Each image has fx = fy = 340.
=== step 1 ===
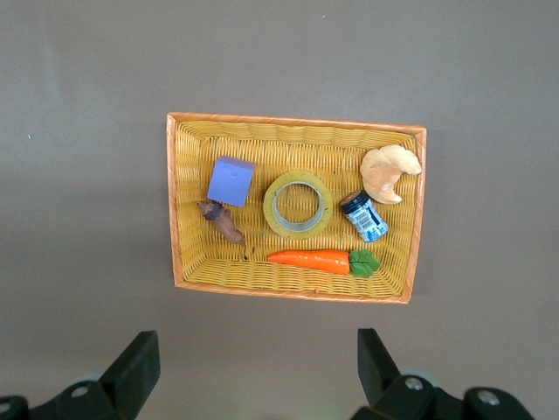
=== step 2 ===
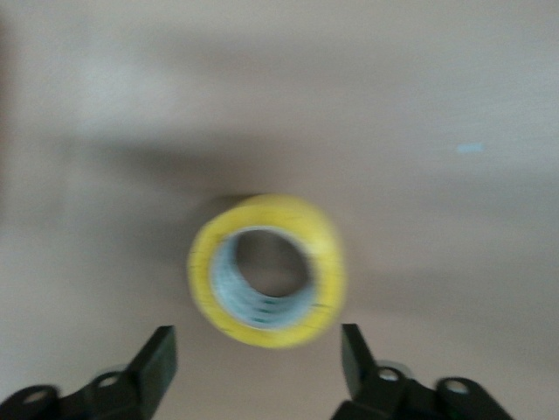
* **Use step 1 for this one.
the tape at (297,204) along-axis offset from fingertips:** 43.2 cm
